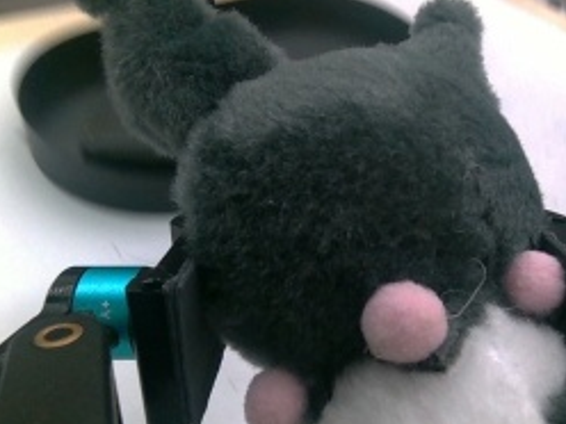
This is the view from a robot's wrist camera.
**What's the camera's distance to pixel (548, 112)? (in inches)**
Roughly 15.6 in.

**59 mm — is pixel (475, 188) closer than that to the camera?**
no

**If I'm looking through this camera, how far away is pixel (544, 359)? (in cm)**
Somewhere near 7.2 cm.

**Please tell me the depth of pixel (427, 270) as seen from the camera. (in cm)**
Approximately 7.3 cm.

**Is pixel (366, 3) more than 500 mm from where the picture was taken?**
no

